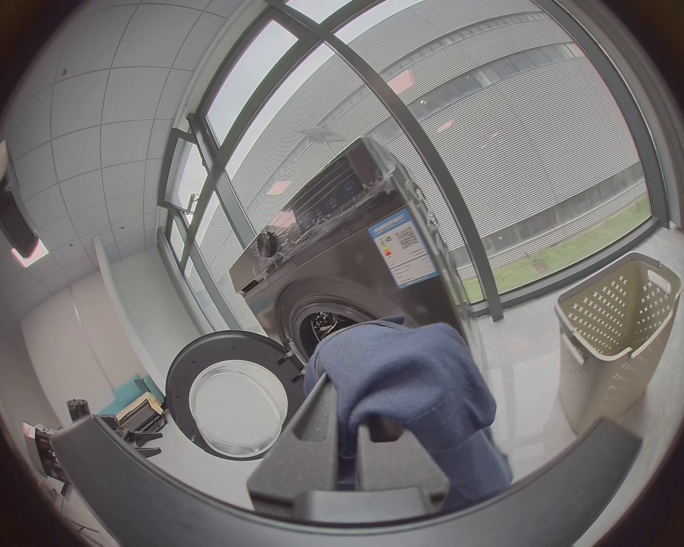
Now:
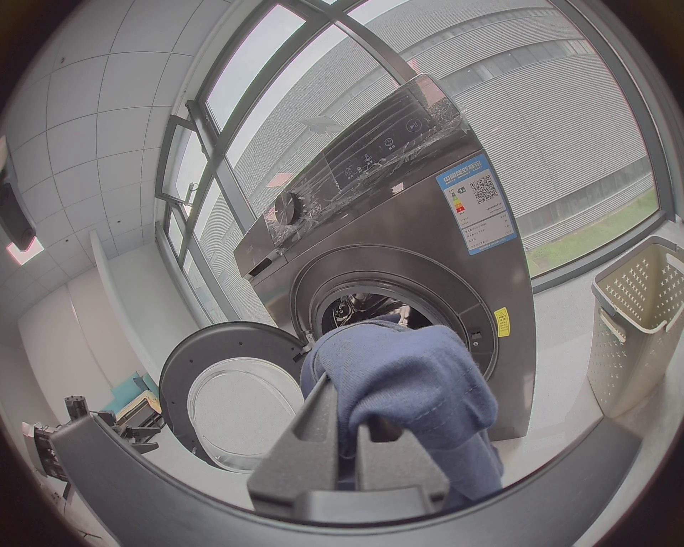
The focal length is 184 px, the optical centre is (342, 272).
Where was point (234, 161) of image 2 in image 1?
[233, 172]
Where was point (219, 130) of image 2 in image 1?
[219, 145]
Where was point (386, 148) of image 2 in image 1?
[330, 206]
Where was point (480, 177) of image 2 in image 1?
[403, 228]
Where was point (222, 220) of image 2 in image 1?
[221, 229]
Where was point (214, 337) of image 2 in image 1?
[211, 343]
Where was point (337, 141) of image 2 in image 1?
[298, 196]
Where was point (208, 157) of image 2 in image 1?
[208, 170]
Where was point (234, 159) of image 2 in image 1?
[233, 170]
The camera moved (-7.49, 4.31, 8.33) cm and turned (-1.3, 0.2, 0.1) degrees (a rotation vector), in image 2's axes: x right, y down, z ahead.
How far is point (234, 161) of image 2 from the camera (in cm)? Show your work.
Match in image 1: (233, 172)
Lens distortion: too large to triangulate
Depth by eye ≈ 135.1 cm
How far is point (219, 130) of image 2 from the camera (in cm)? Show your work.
Match in image 1: (219, 145)
Lens distortion: too large to triangulate
Depth by eye ≈ 129.4 cm
